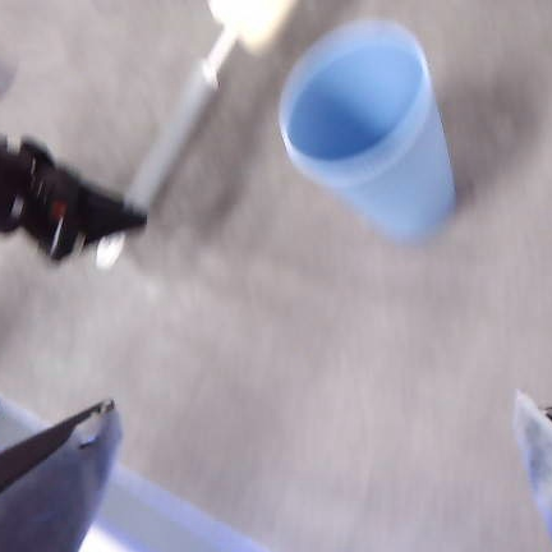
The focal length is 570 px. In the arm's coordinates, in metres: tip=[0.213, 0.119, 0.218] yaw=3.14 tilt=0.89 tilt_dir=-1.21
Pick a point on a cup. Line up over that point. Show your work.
Cup: at (359, 118)
Spot straight below the gripper: (479, 511)
Gap right in the image ≈ -0.035 m
Gap up in the image ≈ 0.223 m
Image right, in the arm's axes = (cos(yaw), sin(yaw)) = (cos(3.14), sin(3.14)) = (-1.000, 0.002)
Image up, in the arm's axes = (-sin(yaw), cos(yaw)) = (-0.002, -1.000)
Move = gap right * image right + gap up * image up = -0.035 * (-1.000, 0.002) + 0.223 * (-0.002, -1.000) = (0.035, -0.223) m
Goal = tip + move = (0.213, 0.119) + (0.035, -0.223) = (0.248, -0.104) m
Length of the move = sqrt(0.035^2 + (-0.223)^2) = 0.226 m
Lined up before the move (within 0.02 m)? 0.226 >= 0.02, so no
